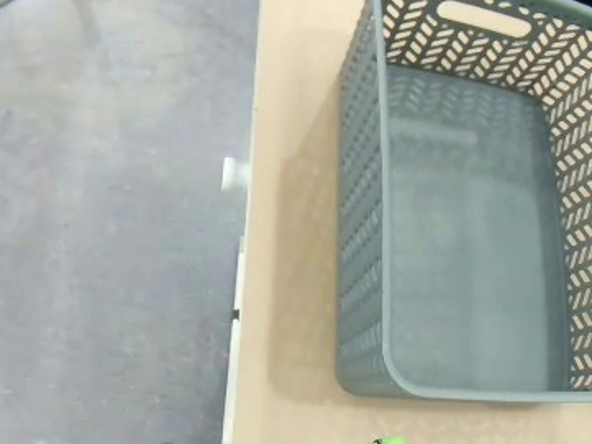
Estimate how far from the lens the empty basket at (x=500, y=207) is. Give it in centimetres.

48.3 cm

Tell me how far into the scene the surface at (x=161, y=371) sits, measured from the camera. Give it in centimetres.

121.6 cm

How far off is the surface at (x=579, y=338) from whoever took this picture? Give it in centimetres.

44.2 cm

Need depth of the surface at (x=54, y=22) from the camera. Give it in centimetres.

147.7 cm

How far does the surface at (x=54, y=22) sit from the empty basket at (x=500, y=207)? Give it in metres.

1.397 m

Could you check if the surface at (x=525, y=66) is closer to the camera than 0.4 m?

nope

